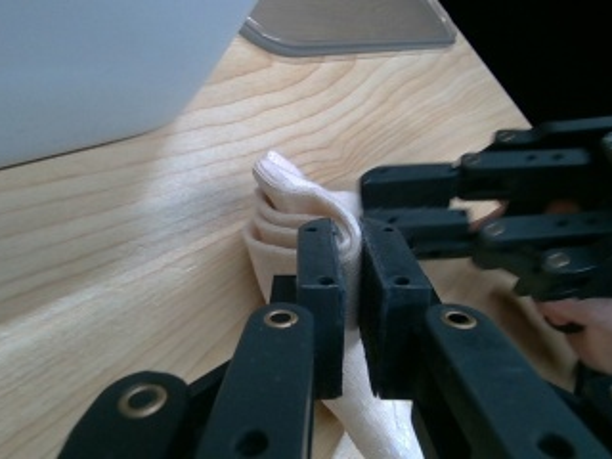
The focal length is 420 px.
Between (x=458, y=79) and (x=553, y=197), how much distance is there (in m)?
0.254

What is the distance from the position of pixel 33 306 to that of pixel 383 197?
12.4 centimetres

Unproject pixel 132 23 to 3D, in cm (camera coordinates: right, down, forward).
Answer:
(-3.9, -4.6, 9.2)

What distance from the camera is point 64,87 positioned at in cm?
9.9

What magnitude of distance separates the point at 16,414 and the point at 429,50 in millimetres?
392

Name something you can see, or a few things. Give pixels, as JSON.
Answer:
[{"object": "sock", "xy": [289, 203]}]

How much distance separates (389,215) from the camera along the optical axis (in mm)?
157

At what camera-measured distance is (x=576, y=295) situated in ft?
0.477

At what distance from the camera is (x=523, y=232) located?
14.6 cm

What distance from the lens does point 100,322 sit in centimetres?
11.7

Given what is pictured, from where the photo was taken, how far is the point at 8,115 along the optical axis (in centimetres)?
9.7

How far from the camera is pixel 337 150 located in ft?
0.726

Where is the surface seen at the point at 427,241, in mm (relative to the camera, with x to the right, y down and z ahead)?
(46, 5, 157)

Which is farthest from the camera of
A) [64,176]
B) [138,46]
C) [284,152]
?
[284,152]

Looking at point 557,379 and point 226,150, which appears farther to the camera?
point 557,379

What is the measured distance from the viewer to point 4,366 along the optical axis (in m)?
0.100

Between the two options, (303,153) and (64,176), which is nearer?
(64,176)

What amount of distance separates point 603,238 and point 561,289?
0.022 m
